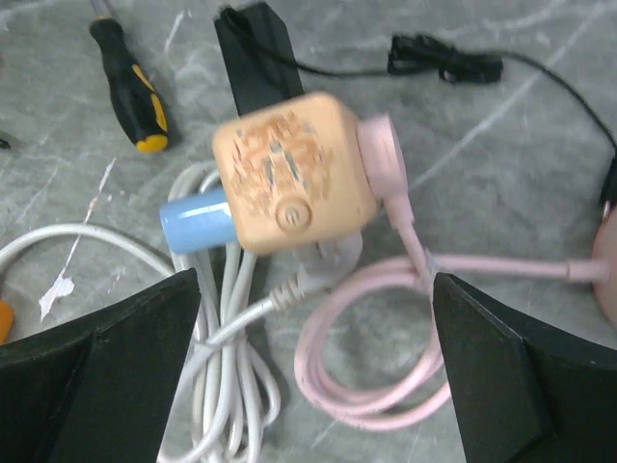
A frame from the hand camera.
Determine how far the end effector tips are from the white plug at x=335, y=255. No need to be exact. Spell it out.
Two inches.
